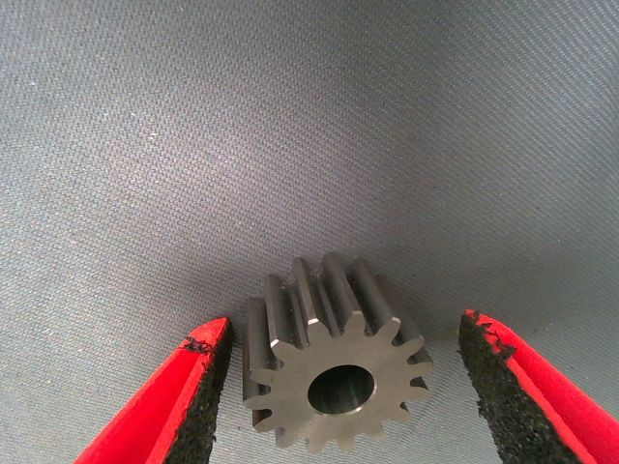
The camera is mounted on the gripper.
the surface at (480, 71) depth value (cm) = 8.7
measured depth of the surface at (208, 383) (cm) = 7.5
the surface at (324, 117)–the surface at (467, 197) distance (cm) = 4.5
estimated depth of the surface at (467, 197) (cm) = 10.0
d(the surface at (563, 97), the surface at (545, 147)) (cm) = 1.3
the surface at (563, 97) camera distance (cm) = 9.3
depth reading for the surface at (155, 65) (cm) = 7.6
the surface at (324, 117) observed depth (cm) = 8.5
